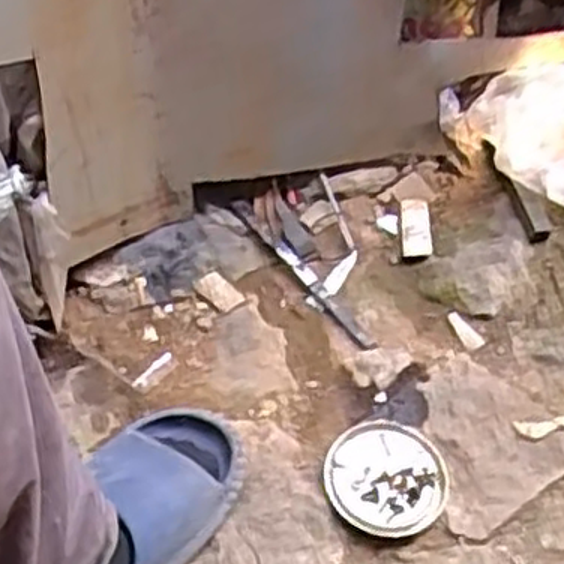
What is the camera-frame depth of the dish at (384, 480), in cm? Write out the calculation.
Edges: (321, 479), (448, 479)
True size across the view: about 11.3 cm
Size in the image = 448 - 321 = 127 px
Focal length: about 960 px
Distance = focal length * true size / size in the image = 960 * 11.3 / 127 = 85.4 cm
